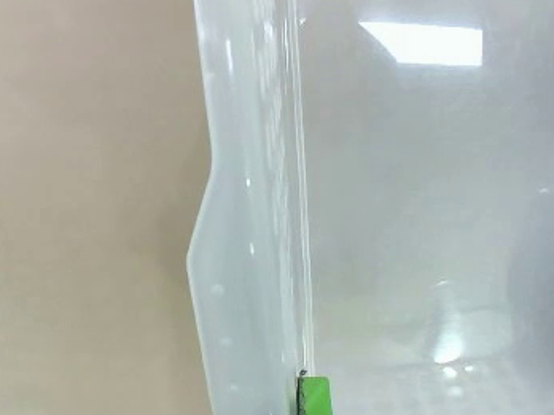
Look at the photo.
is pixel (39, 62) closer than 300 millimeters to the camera Yes.
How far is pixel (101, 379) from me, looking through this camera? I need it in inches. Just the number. 9.1
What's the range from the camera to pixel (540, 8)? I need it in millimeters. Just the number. 160
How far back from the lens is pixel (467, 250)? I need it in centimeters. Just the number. 19.9
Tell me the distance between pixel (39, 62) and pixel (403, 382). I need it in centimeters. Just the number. 18.2
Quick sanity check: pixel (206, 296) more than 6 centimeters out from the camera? Yes.
